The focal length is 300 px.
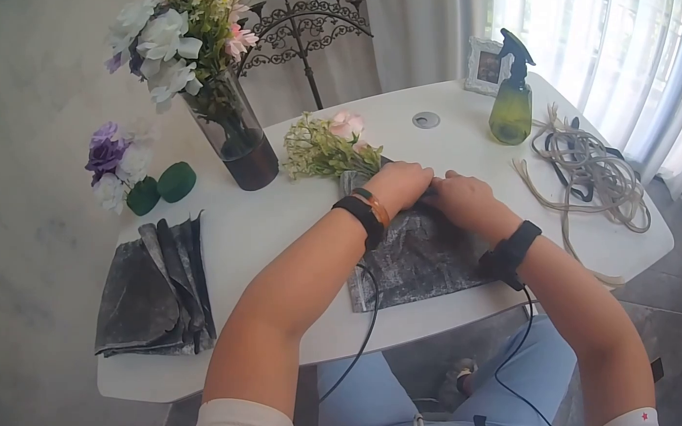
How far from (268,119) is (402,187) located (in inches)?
43.82

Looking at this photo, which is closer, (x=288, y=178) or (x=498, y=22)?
(x=288, y=178)

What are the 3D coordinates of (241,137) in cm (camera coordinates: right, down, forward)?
(-17.8, -13.6, 50.5)

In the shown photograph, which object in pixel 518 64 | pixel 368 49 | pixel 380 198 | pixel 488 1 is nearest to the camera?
pixel 380 198

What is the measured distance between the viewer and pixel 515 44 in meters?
0.368

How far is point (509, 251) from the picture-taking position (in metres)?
0.286

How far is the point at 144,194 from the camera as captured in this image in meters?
0.604

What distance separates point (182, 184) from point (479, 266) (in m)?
0.614

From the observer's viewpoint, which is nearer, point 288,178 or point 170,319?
point 170,319

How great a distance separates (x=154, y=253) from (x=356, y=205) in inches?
14.71

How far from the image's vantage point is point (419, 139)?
0.544m

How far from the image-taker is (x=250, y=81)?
1117mm

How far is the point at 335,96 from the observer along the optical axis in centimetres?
135.6

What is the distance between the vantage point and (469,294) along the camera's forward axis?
0.362m

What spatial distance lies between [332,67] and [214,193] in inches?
37.82

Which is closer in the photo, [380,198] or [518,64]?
[380,198]

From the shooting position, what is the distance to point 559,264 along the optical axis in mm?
245

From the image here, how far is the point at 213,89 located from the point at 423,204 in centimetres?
36.4

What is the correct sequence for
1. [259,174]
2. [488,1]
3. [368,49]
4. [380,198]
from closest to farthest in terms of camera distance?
[380,198] → [259,174] → [488,1] → [368,49]

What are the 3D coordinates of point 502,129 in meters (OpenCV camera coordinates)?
(0.303, -0.161, 0.491)

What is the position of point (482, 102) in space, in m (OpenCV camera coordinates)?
(0.311, -0.249, 0.581)

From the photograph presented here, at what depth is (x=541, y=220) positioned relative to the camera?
401 mm

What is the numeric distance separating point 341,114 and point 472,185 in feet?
0.970
